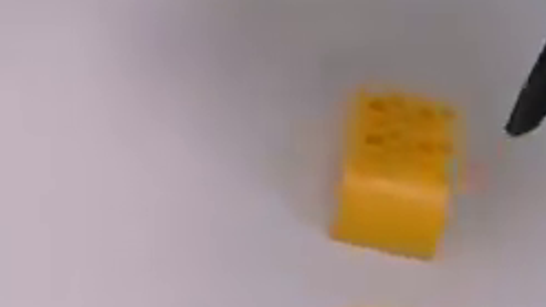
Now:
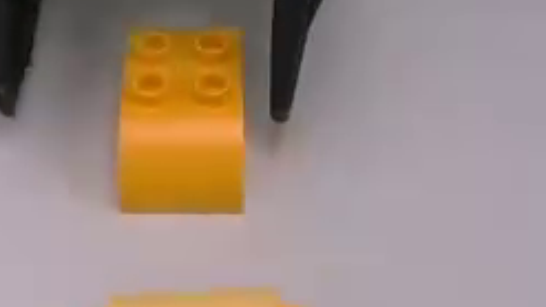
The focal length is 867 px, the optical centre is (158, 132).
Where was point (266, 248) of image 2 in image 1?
[450, 293]
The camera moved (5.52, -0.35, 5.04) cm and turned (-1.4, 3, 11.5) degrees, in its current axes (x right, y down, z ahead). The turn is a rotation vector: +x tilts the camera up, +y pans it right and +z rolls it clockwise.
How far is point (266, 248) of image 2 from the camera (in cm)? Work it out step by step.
In image 1: (450, 293)
Lens distortion: small
Corrected for the turn = (450, 293) rotated by (1.4, -3, -11.5) degrees = (423, 213)
Parallax in x = 423 - 266 = 157 px
Pixels from centre = 423 - 158 = 265 px
Depth = (focal length * move right - pixels from centre * move ahead) / parallax = (867 * 5.52 - 265 * 5.04) / 157 = (4785.84 - 1335.6) / 157 = 3450.24 / 157 = 22.0 cm
